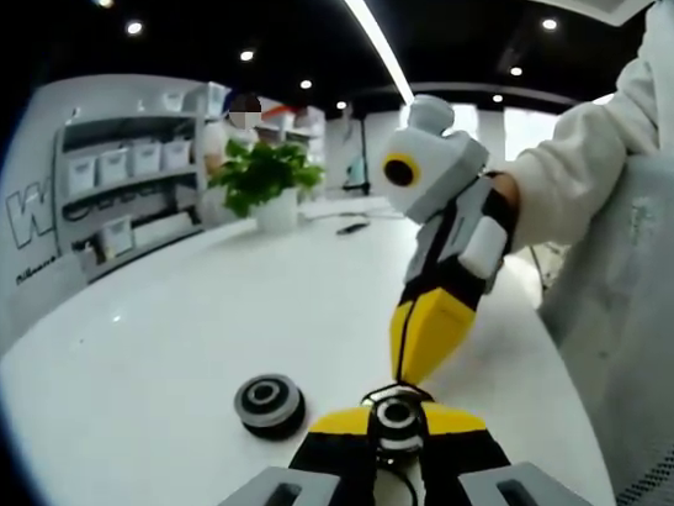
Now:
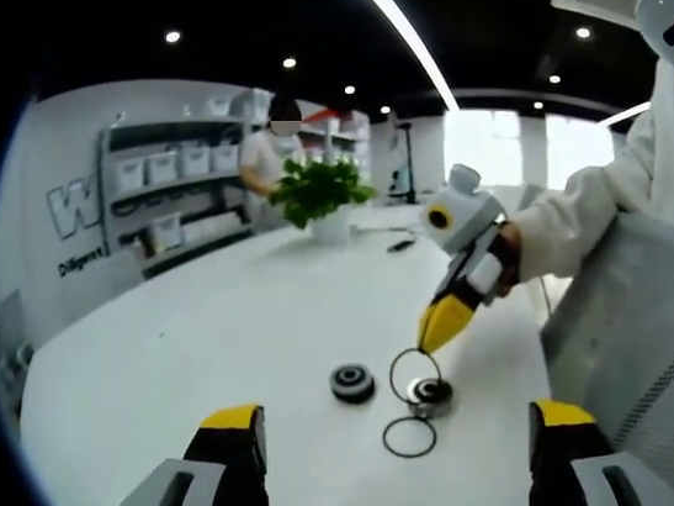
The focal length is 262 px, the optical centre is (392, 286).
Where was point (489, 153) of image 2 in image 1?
hidden
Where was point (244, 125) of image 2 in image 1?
[197, 120]
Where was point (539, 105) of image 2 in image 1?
[498, 98]
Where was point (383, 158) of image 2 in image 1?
[338, 154]
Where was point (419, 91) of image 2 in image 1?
[376, 87]
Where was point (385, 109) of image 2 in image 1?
[340, 104]
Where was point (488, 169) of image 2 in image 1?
hidden
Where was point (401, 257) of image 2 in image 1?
[351, 239]
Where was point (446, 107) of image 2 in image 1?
[403, 102]
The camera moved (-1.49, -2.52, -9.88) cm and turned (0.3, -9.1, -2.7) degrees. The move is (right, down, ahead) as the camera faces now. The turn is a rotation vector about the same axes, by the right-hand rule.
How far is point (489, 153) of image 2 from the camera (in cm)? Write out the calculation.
In image 1: hidden, so can't triangulate
Depth ~ 435.4 cm
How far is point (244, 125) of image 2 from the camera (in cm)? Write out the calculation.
In image 1: (197, 120)
Lens distortion: too large to triangulate
Depth ~ 184.8 cm
